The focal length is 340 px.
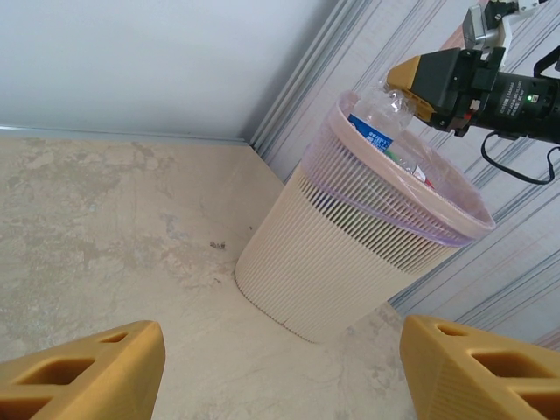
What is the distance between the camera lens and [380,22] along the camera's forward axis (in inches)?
29.59

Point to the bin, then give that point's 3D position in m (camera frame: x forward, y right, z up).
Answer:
(332,262), at (0.448, 0.074, -0.072)

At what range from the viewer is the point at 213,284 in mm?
505

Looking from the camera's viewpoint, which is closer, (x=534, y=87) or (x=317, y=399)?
(x=534, y=87)

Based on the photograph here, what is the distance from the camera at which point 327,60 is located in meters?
0.835

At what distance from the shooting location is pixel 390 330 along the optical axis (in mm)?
668

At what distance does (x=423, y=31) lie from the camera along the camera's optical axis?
703mm

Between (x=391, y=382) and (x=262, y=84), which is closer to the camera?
(x=391, y=382)

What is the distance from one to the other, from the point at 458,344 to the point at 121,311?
40.5 cm

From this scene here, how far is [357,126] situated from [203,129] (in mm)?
591

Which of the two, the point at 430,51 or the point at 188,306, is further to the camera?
the point at 430,51

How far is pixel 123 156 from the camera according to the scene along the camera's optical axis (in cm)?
60.3

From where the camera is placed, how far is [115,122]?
71.1 cm

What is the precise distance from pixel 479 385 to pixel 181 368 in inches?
15.42

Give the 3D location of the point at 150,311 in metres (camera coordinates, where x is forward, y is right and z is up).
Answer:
(0.418, -0.155, -0.128)

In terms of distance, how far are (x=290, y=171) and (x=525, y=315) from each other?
60.7 centimetres

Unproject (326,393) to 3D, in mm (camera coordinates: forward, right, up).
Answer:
(476, 71, -261)

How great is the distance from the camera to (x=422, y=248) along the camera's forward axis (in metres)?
0.397
